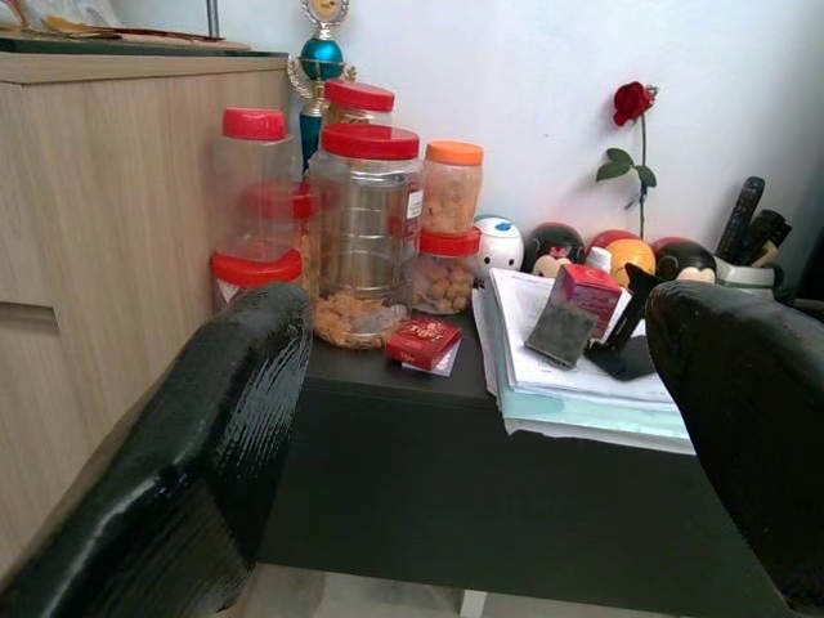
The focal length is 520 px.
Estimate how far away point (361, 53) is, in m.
0.81
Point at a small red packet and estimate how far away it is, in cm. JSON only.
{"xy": [424, 343], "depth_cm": 61.8}
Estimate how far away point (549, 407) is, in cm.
51.7
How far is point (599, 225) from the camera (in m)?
0.89
